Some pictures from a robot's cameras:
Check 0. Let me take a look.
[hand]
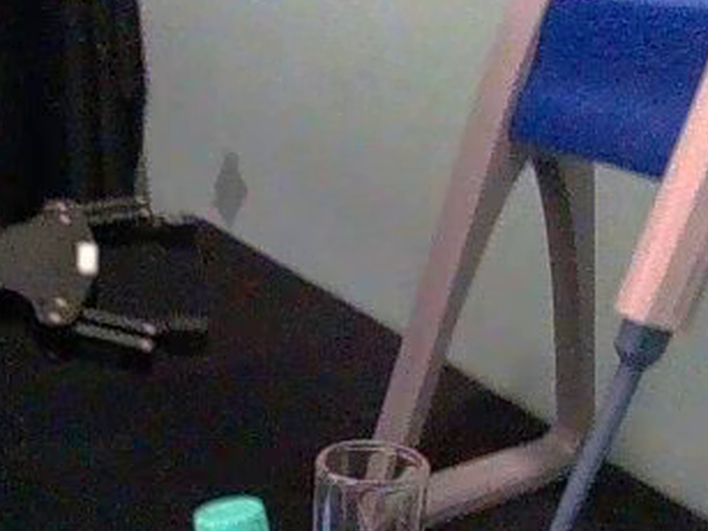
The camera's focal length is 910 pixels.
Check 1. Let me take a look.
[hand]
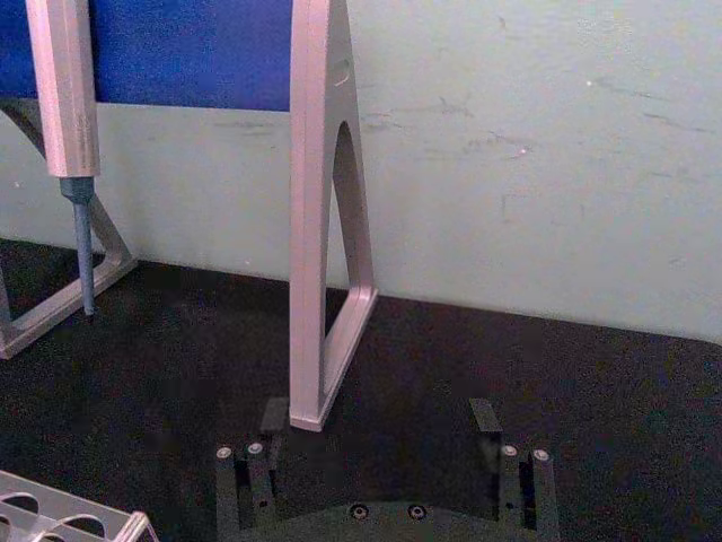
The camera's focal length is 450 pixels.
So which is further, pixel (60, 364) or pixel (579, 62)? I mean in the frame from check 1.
pixel (60, 364)
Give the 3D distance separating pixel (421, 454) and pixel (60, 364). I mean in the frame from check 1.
about 305 mm
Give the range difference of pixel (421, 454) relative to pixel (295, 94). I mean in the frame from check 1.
about 53 mm
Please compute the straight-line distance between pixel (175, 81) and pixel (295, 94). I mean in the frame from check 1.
about 82 mm
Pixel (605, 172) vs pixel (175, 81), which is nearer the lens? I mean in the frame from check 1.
pixel (175, 81)
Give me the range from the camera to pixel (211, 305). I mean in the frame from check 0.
about 743 mm
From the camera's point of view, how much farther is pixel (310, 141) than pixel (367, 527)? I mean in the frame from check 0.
about 656 mm
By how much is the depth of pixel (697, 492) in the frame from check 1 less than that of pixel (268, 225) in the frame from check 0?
601 mm
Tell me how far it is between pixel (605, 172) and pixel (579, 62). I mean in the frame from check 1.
about 86 mm
